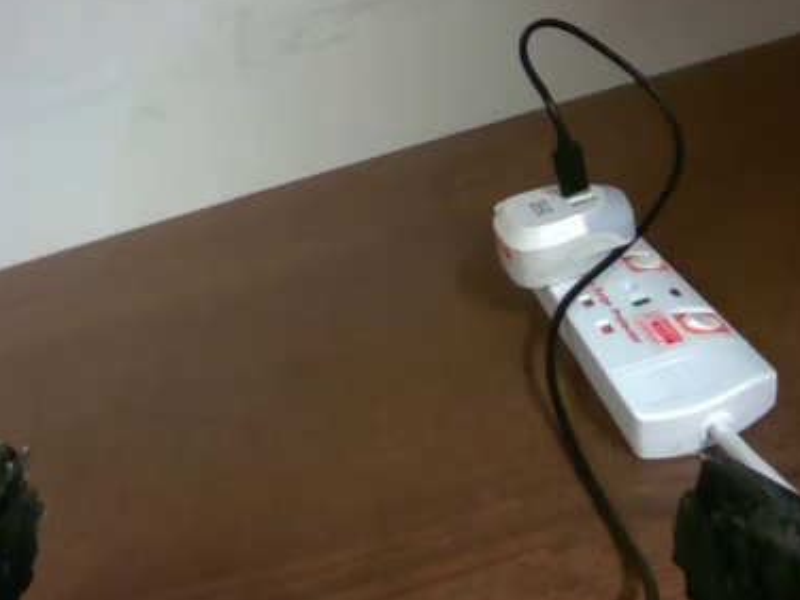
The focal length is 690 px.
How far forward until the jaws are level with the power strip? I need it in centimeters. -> 16.4
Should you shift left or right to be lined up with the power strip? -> right
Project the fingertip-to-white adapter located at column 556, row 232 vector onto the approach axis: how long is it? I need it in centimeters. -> 25.0
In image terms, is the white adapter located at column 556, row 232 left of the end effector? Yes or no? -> No.
